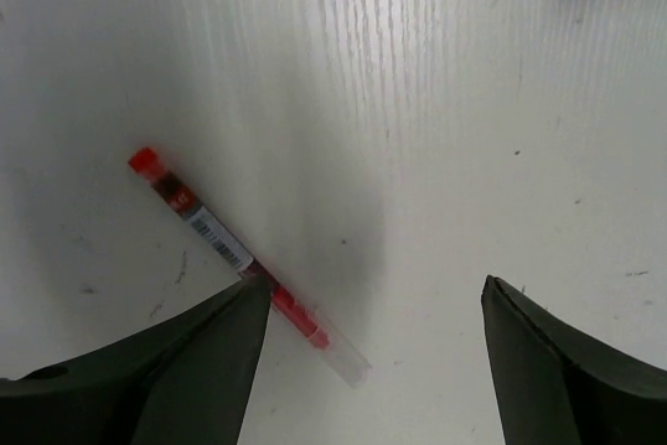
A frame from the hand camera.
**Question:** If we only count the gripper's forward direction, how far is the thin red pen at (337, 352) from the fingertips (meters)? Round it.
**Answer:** 0.02

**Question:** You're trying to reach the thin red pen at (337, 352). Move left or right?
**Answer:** left

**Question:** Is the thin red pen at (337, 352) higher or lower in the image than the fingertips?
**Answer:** lower

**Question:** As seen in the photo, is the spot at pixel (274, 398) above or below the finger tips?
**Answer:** below

